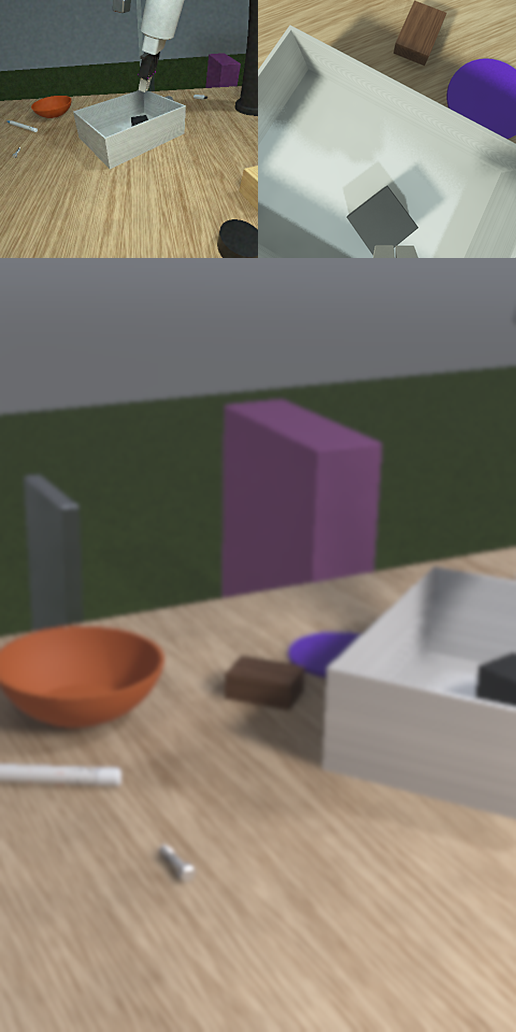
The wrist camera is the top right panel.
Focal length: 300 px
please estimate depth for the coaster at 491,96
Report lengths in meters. Approximately 0.303 meters.
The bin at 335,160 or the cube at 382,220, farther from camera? The bin is farther.
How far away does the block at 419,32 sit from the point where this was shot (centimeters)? Roughly 29.2 centimeters.
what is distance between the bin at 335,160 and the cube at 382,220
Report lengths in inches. Straight line: 3.0 inches.
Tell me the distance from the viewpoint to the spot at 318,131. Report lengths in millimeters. It's about 283 millimeters away.
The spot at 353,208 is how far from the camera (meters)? It's roughly 0.270 meters from the lens.
